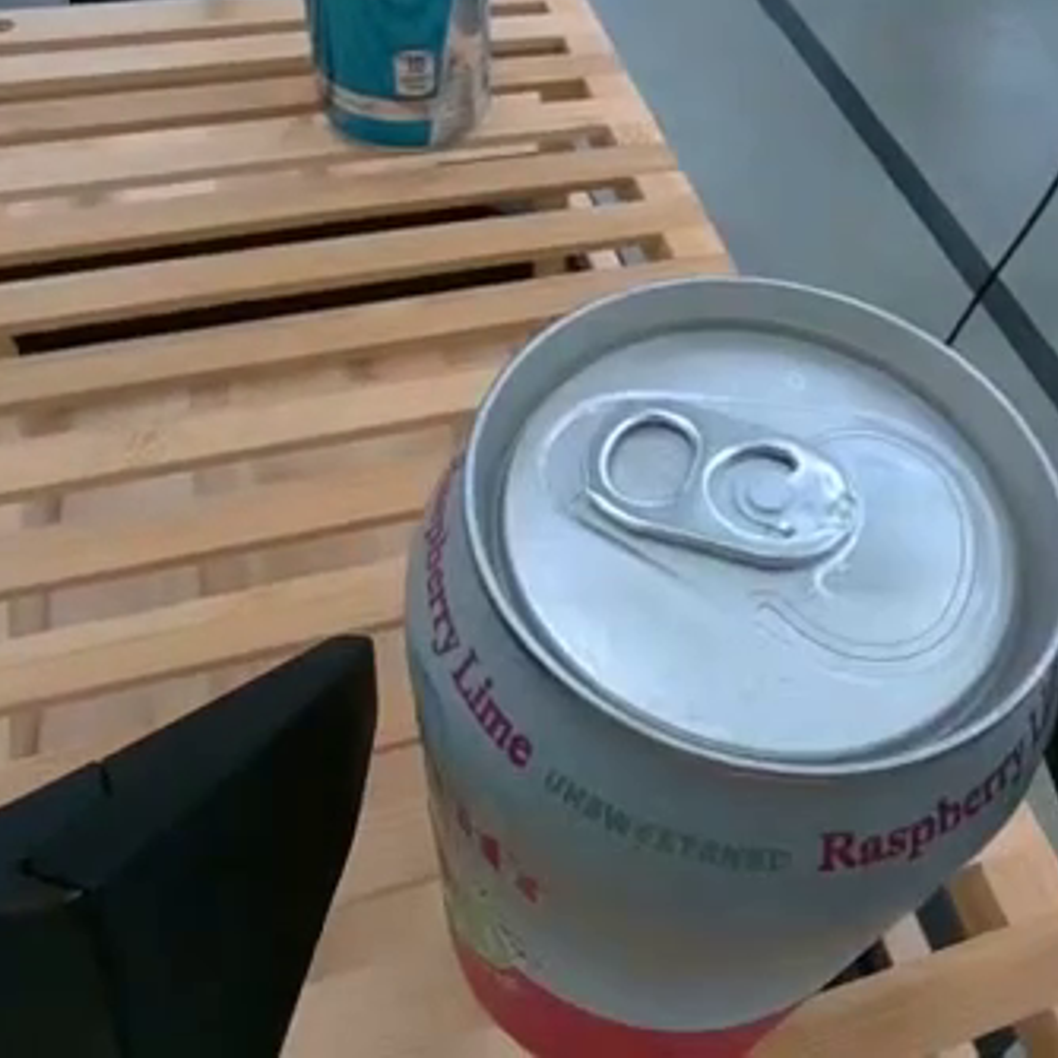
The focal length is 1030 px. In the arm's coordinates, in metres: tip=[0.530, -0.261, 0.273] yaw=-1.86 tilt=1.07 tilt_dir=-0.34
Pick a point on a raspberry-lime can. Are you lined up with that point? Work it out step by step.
Raspberry-lime can: at (742, 663)
Where the gripper would land if it went straight down: (718, 665)
Offset right in the image ≈ -0.003 m
Offset up in the image ≈ -0.017 m
Image right, in the arm's axes = (cos(yaw), sin(yaw)) = (cos(-1.86), sin(-1.86)) = (-0.285, -0.958)
Image up, in the arm's axes = (-sin(yaw), cos(yaw)) = (0.958, -0.285)
Move = offset right × image right + offset up × image up = -0.003 × (-0.285, -0.958) + (-0.017) × (0.958, -0.285) = (-0.015, 0.008) m
Goal = tip + move = (0.530, -0.261) + (-0.015, 0.008) = (0.515, -0.253) m
Length of the move = √((-0.015)² + 0.008²) = 0.017 m
Lined up (within 0.02 m)? 0.017 < 0.02, so yes
